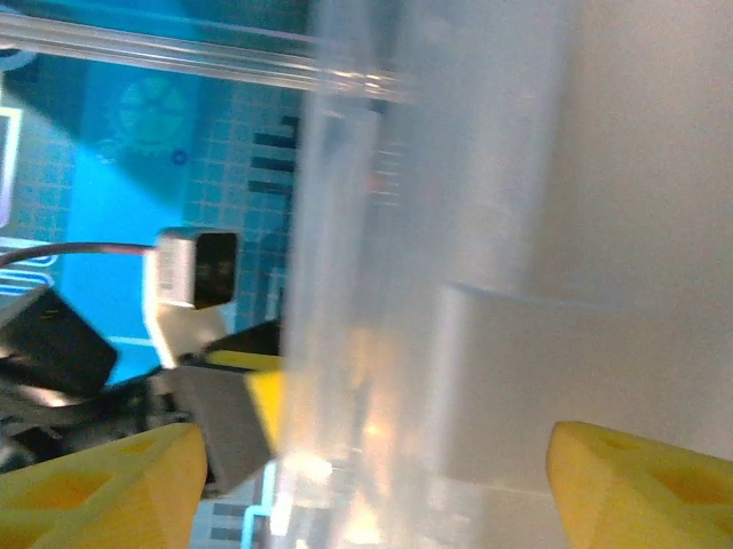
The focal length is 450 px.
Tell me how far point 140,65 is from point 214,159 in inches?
7.93

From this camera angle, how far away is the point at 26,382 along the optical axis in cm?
23.7

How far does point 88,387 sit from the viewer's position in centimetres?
25.6

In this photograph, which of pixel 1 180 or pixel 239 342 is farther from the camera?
pixel 1 180

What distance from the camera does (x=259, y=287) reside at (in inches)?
31.44

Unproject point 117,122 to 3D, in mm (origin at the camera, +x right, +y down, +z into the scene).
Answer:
(-440, -274, 778)

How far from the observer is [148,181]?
30.86 inches

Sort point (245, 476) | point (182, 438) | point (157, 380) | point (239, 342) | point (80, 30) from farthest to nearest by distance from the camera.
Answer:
point (80, 30)
point (239, 342)
point (157, 380)
point (245, 476)
point (182, 438)

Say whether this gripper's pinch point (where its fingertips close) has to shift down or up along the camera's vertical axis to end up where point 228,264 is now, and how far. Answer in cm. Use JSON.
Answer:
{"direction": "up", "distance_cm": 4.3}

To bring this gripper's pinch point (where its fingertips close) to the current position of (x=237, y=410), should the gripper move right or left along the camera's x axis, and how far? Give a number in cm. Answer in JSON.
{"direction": "left", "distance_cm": 5.5}

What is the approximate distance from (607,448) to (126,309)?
818 millimetres

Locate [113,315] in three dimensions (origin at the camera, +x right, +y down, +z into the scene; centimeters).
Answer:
(-42.9, 6.1, 75.0)

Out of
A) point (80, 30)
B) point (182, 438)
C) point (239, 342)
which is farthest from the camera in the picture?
point (80, 30)

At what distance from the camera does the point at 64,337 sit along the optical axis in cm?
25.2

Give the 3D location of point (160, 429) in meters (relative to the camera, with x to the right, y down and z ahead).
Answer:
(-0.040, 0.029, 0.086)

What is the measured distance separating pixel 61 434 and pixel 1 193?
0.699m

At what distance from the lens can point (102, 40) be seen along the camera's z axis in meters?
0.742

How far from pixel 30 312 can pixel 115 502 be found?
0.750 feet

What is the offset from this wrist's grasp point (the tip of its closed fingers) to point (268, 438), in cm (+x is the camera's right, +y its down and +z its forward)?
(-4.2, 3.0, 8.8)

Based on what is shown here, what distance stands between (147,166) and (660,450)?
86.3 cm

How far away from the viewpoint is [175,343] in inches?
9.41

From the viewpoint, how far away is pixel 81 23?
722mm

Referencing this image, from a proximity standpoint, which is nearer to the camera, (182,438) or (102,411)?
(182,438)

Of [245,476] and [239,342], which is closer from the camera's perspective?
[245,476]

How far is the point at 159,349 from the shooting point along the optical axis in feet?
0.774

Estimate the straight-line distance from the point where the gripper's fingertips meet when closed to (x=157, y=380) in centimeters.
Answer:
16.5

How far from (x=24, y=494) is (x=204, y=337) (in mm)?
193
